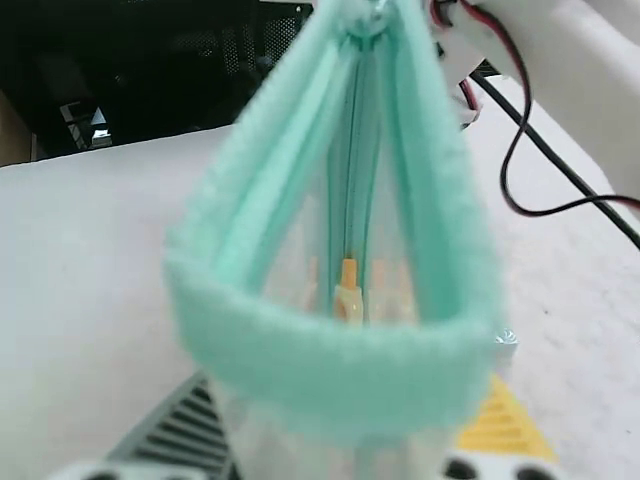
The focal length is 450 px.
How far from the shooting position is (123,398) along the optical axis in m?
0.265

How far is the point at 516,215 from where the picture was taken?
368 millimetres

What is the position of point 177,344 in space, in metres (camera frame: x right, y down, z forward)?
(-0.091, 0.067, 0.290)

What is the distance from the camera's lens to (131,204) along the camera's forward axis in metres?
0.402

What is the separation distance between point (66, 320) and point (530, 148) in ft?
1.388

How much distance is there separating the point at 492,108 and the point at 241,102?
32.3 cm

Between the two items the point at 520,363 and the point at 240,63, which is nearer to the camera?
the point at 520,363

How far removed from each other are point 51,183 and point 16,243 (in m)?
0.082

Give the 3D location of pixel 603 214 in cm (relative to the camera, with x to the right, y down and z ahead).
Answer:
(22.8, -2.0, 36.4)

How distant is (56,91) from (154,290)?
1.457 m

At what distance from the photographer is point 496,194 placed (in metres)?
0.389

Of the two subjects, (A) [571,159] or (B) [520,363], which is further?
(A) [571,159]

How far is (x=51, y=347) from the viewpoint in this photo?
29.5cm

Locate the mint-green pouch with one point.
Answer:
(330, 384)

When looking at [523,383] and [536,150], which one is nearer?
[523,383]

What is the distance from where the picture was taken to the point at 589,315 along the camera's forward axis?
0.959ft

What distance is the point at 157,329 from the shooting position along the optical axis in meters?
0.299

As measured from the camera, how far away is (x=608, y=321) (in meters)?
0.288
